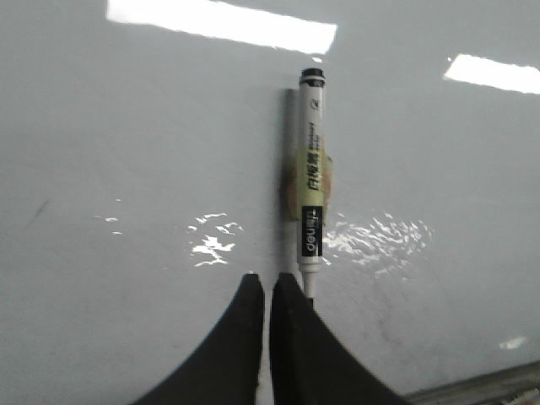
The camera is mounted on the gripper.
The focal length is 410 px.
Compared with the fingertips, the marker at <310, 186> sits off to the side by 24mm right.
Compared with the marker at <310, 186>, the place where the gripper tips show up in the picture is lower.
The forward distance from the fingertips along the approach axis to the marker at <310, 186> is 117mm.
